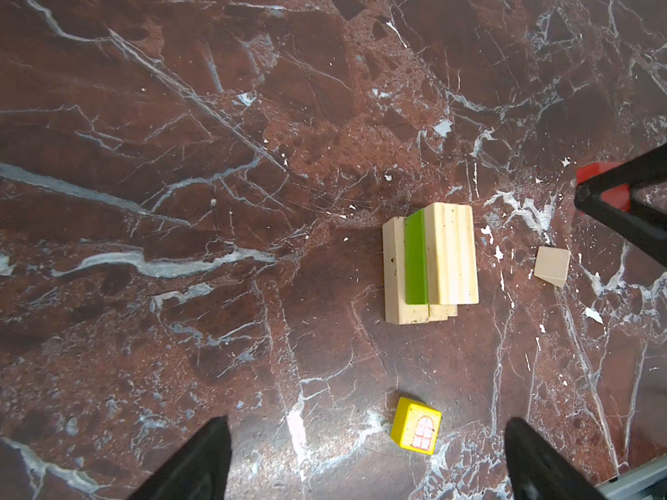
Question: Tell me how wide the yellow cube at (x=416, y=426) is. I need it in cm. Leave out the unit.
Answer: 3.4

Question: depth of the red cube at (x=617, y=197)
I need it in cm. Leave out the unit.
Answer: 20.5

Question: How distant is the yellow cube at (x=416, y=426) from the red cube at (x=617, y=197) in cm? Leave out the unit.
Answer: 20.1

